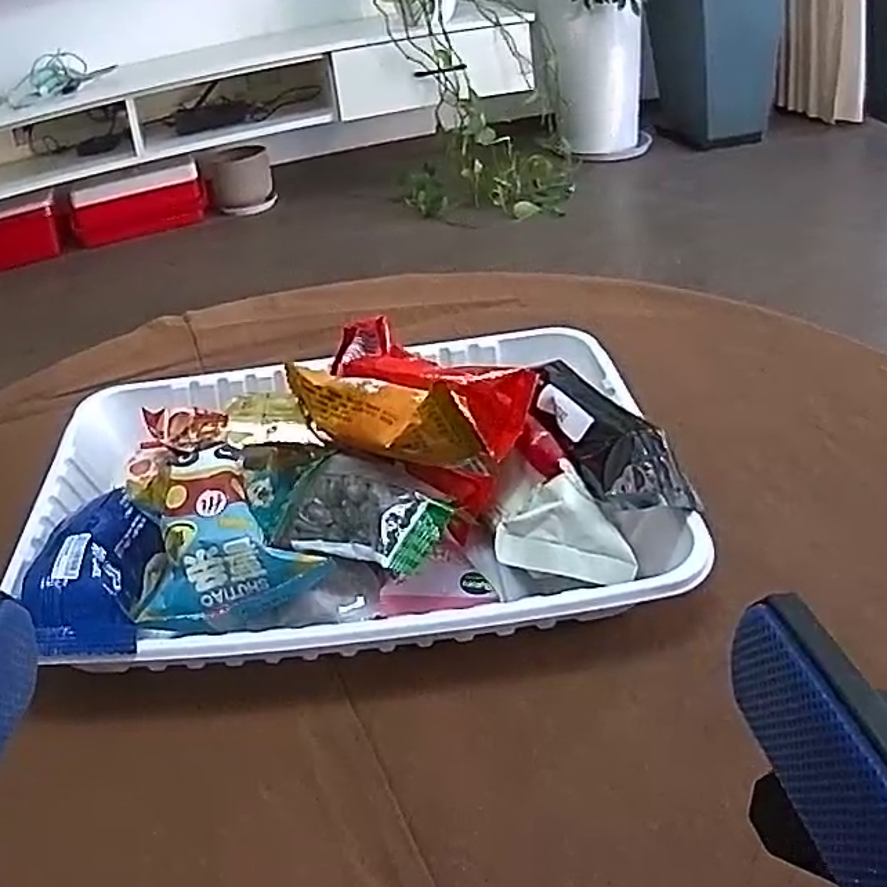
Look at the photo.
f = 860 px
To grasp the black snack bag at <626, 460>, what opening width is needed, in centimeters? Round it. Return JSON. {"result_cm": 4}
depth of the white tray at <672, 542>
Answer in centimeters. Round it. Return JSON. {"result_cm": 35}
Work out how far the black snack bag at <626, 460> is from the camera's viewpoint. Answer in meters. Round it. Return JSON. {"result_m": 0.38}
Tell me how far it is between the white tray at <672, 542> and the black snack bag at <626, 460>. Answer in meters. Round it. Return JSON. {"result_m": 0.05}
